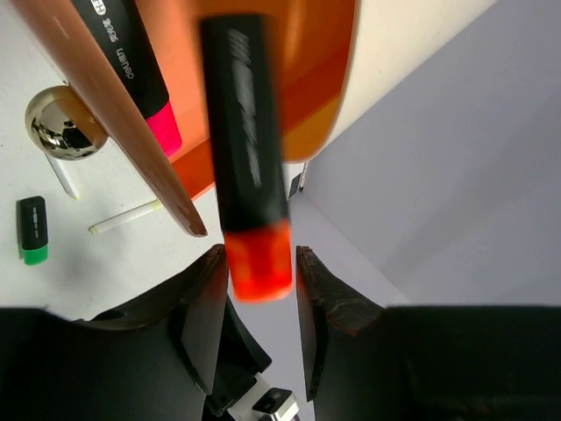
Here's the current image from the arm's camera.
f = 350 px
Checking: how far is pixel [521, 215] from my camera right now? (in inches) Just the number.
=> 21.3
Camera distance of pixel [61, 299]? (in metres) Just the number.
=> 0.554
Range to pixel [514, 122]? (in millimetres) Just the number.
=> 466
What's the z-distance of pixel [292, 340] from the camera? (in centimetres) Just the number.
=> 87.9
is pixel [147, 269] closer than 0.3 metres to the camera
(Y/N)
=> N
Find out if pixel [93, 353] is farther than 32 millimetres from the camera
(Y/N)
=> Y
